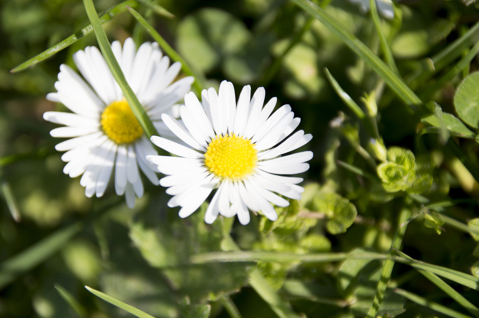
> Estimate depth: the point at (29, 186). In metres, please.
0.101
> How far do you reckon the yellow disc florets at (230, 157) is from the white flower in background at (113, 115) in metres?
0.020
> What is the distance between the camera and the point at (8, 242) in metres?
0.097
